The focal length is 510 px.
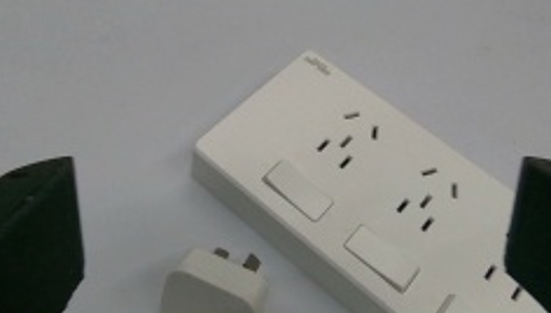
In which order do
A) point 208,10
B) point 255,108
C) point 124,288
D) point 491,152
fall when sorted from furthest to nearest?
point 208,10
point 491,152
point 255,108
point 124,288

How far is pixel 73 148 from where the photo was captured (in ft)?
0.785

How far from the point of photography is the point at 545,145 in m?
0.278

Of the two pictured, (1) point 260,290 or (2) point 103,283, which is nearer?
(1) point 260,290

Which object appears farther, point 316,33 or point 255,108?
point 316,33

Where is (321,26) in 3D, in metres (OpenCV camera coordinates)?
(0.027, -0.076, 0.303)

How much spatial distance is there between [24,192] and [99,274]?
140 millimetres

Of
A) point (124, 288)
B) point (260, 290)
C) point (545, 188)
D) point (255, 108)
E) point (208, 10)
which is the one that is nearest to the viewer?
point (545, 188)

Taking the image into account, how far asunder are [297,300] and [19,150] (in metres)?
0.146

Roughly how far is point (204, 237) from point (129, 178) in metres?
0.046

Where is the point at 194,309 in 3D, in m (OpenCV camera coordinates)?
(-0.030, 0.057, 0.184)

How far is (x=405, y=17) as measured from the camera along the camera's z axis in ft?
1.038

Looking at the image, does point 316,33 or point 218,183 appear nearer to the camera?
point 218,183

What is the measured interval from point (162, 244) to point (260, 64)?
0.380 ft

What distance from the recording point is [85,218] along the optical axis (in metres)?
0.222

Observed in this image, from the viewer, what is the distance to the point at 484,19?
1.067 ft

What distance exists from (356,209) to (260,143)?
51mm

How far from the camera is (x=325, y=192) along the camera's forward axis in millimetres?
217

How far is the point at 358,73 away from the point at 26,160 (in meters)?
0.177

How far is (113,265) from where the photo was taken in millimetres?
212

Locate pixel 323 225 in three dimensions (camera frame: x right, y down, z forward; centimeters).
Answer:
(2.0, 2.9, 20.9)

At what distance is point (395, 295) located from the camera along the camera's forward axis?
19.7cm

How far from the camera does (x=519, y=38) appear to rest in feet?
1.050
